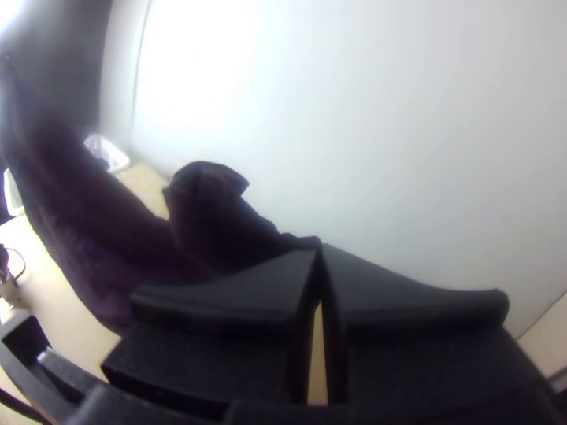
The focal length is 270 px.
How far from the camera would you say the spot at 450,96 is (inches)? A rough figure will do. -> 18
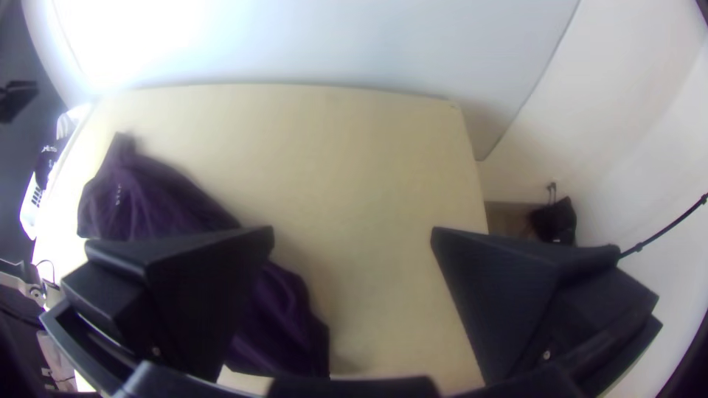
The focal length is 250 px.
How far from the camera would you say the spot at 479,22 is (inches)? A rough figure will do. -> 19
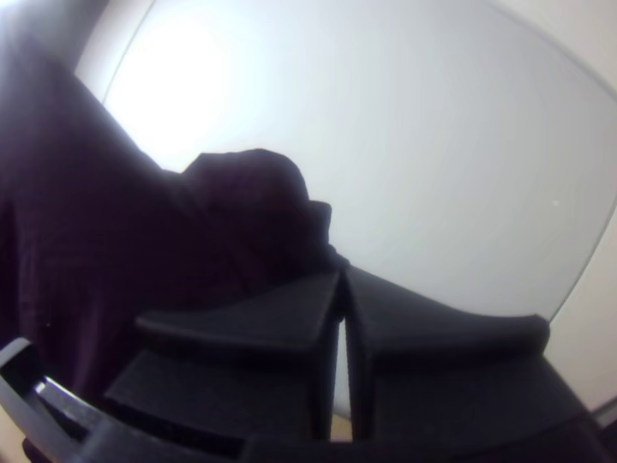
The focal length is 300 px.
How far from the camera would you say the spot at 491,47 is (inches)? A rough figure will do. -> 21
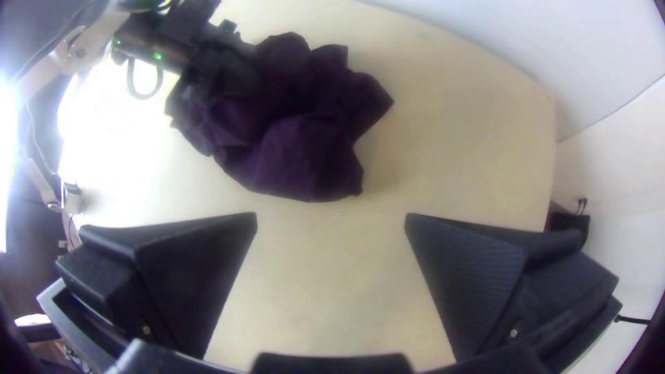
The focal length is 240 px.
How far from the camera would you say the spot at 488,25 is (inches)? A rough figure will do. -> 15
